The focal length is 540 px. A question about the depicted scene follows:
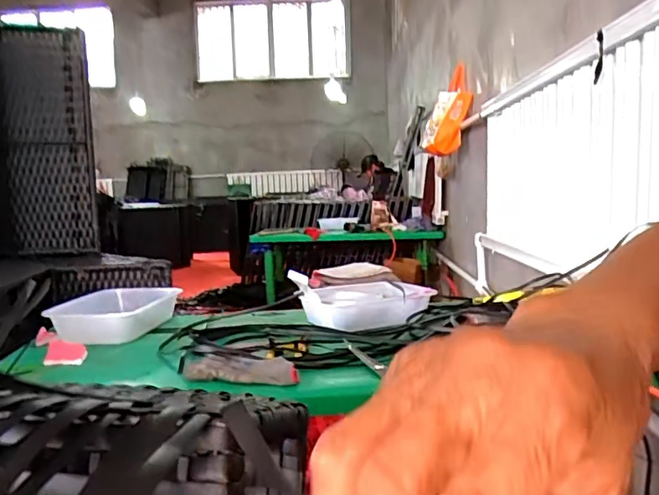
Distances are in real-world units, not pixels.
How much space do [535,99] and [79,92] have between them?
126.7cm

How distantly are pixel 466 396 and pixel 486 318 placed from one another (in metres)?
0.93

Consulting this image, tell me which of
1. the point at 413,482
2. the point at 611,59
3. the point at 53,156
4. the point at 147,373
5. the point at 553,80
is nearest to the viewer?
the point at 413,482

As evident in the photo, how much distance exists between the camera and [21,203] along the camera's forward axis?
4.927ft

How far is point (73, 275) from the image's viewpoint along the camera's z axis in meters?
1.35

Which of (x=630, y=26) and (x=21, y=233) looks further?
(x=21, y=233)

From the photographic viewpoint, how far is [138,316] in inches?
44.87

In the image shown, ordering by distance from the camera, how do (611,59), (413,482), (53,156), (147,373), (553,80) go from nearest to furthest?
(413,482) → (147,373) → (611,59) → (553,80) → (53,156)

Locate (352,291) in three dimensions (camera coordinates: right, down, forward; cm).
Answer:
(5.6, 10.3, 128.5)

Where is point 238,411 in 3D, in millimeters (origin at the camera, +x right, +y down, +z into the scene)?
(-34, 62, 204)

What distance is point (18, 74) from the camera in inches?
56.62

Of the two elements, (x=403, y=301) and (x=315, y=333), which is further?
(x=403, y=301)

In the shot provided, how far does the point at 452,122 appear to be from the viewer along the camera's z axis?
8.038 feet

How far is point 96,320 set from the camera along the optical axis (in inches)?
43.72

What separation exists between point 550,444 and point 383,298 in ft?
3.58

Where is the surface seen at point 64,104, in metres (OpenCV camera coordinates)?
(-0.729, -0.394, 1.490)

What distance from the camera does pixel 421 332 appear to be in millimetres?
1046

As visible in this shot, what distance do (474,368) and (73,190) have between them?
1.59 m

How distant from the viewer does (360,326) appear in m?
1.17

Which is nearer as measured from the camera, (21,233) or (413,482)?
(413,482)

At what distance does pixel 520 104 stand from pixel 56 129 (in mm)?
1326

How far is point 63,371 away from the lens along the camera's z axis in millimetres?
931

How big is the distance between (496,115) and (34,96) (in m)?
1.40
